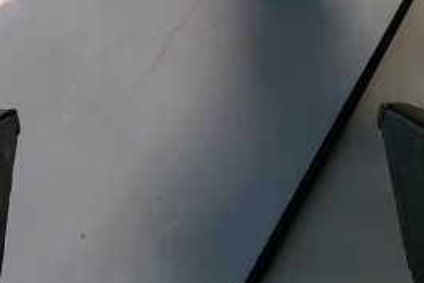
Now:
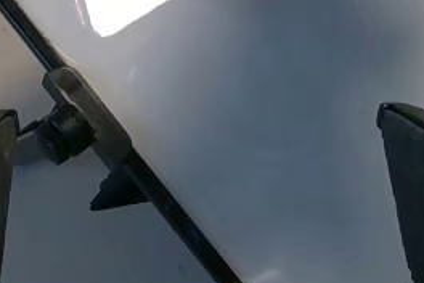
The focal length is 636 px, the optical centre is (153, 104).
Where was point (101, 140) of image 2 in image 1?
moved
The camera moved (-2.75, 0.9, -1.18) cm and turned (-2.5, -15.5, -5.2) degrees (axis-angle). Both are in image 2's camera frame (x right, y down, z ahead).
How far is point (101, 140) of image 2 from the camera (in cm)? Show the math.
Match in image 1: it moved, so can't triangulate
Depth ~ 18.3 cm
